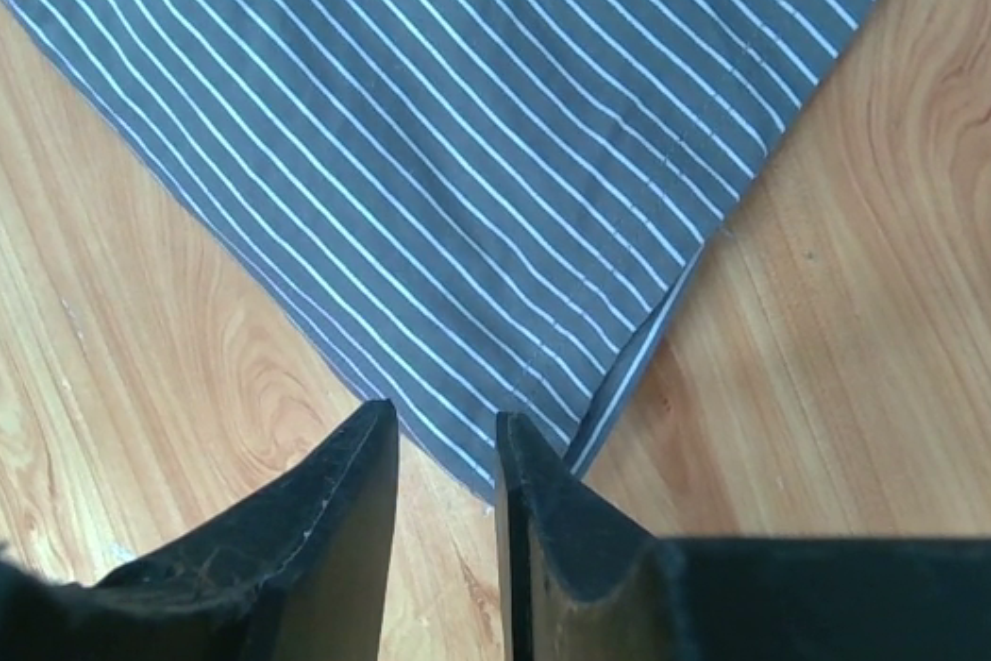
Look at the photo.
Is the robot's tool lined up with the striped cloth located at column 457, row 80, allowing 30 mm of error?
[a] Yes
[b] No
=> [a] Yes
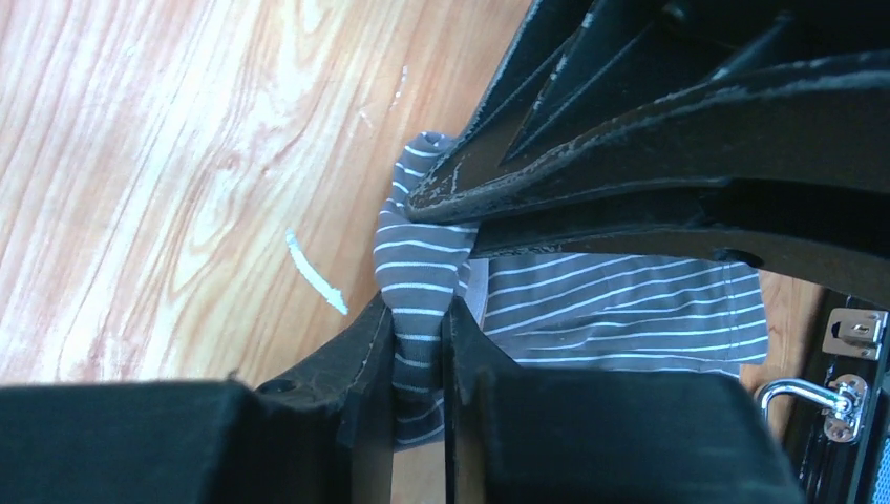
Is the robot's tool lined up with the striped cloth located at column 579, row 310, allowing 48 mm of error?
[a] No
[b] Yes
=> [a] No
